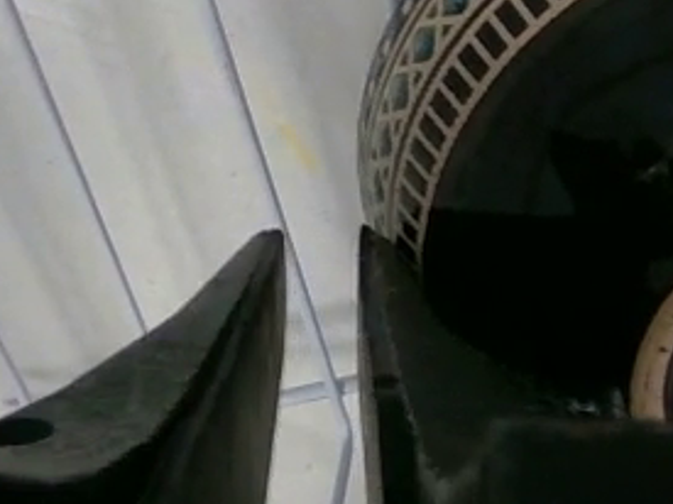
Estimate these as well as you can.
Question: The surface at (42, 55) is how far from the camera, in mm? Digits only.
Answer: 179

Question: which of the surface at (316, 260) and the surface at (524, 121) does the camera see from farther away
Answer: surface at (316, 260)

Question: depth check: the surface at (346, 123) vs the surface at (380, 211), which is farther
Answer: surface at (346, 123)

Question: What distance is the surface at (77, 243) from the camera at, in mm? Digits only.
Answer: 204

